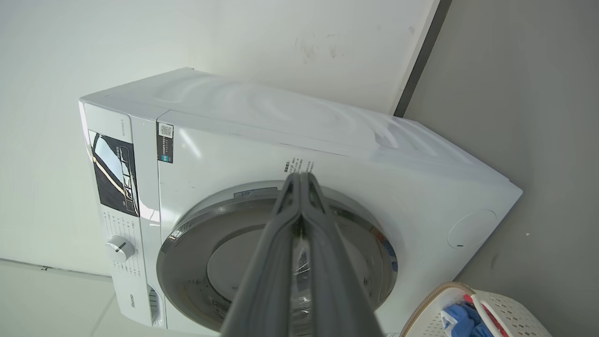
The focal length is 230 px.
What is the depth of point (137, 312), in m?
0.56
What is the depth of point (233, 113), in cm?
43.5
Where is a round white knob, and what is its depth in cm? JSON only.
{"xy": [121, 249], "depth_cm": 45.4}
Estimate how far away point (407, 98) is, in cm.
93.5
